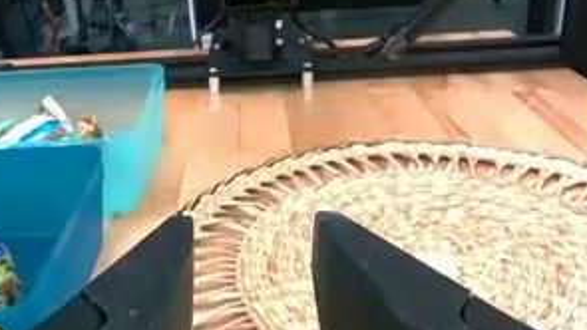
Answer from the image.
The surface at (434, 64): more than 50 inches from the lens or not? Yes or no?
No
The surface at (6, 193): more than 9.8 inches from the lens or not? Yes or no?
Yes
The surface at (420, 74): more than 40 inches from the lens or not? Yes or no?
No
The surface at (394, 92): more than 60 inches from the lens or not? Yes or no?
No
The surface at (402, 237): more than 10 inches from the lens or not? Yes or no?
Yes
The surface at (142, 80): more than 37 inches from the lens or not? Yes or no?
No
